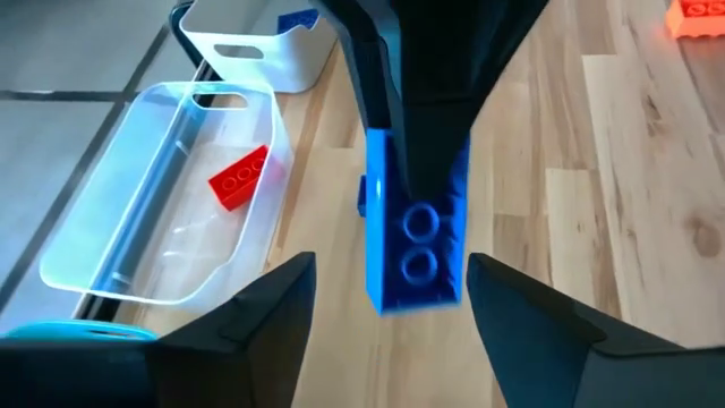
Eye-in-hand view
The blue block at (414, 230) is located 0.5 inches from the end effector's fingertips.
The approach depth from the fingertips to the red block at (232, 183) is about 9.2 inches.
Aligning the TCP with the red block at (232, 183) requires a shift to the left.
